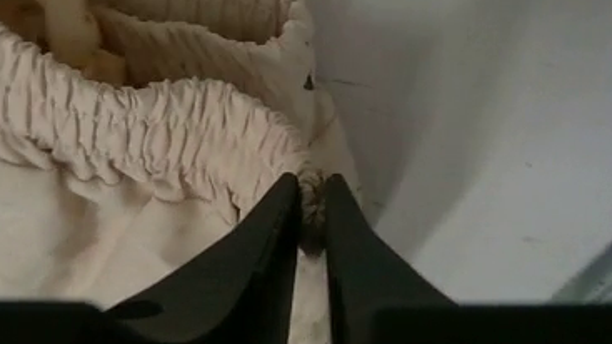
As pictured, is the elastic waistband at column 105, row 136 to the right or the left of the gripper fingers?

left

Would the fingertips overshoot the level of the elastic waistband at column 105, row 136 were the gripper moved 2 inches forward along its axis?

yes

